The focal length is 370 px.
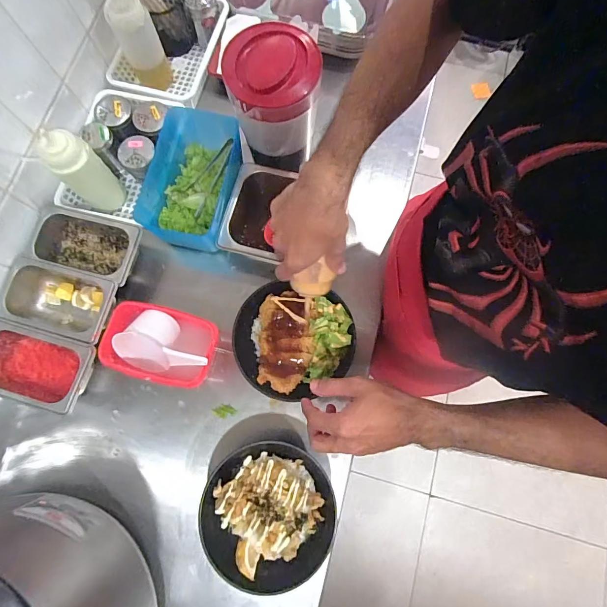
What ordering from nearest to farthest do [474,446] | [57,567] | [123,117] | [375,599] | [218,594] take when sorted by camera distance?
1. [474,446]
2. [57,567]
3. [218,594]
4. [123,117]
5. [375,599]

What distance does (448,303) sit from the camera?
16.39 inches

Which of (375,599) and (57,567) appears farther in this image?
(375,599)

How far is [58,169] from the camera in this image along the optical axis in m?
0.550

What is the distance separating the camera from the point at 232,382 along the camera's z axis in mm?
647

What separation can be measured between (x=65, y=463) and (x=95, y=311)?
9.59 inches

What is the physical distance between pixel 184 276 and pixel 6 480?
39.7 centimetres

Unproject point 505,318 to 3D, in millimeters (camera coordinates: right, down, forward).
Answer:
(183, 12, 338)

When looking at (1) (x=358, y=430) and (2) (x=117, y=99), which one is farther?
(2) (x=117, y=99)

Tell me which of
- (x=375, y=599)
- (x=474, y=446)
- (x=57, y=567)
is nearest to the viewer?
(x=474, y=446)

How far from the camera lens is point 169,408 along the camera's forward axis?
2.067 ft

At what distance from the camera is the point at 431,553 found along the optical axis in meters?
1.412

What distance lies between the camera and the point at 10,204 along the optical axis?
580 millimetres

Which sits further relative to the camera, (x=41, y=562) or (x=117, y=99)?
(x=117, y=99)

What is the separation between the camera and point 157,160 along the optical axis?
2.035 ft

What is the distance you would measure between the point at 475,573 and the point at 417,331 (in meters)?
1.423

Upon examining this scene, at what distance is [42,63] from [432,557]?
1787mm

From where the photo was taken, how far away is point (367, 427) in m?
0.424

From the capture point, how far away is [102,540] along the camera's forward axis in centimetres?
51.9

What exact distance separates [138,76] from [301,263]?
1.995ft

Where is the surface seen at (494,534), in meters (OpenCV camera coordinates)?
(0.717, 0.864, 1.445)

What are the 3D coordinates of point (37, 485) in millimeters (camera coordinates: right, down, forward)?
(-403, 273, 583)

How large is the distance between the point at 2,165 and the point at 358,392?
1.956 ft
